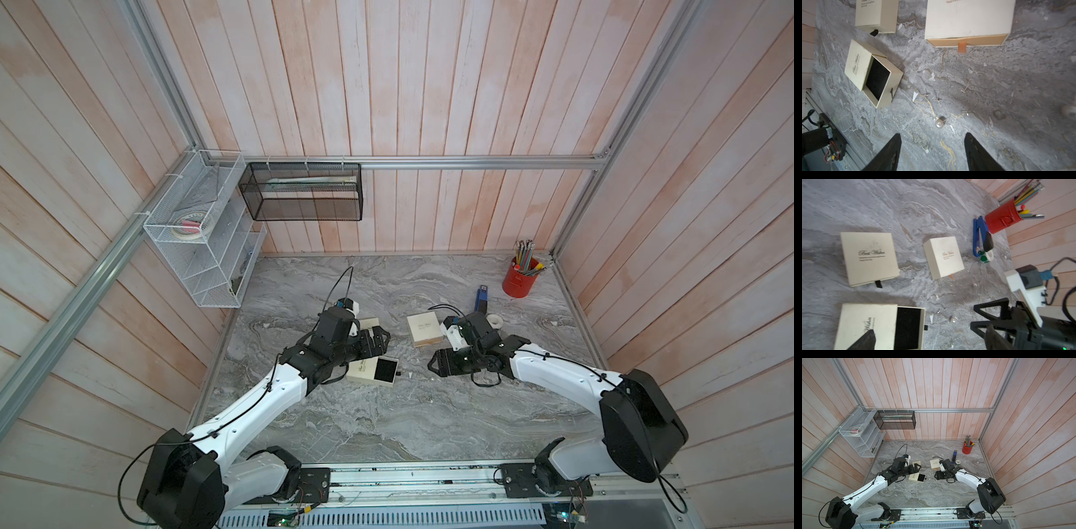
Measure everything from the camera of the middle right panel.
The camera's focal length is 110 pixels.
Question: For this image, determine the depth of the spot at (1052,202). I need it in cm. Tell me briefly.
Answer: The camera sees the spot at (1052,202) at a depth of 57.1 centimeters.

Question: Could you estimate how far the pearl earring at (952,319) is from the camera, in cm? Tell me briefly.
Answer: The pearl earring at (952,319) has a depth from the camera of 29.0 centimeters.

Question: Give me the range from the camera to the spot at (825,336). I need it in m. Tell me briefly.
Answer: The spot at (825,336) is at a depth of 0.146 meters.

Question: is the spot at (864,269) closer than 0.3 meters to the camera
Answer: Yes

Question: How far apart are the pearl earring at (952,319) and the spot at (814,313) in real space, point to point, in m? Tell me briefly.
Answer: Between the pearl earring at (952,319) and the spot at (814,313), the distance is 0.272 meters.

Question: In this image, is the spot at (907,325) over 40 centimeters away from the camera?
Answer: No

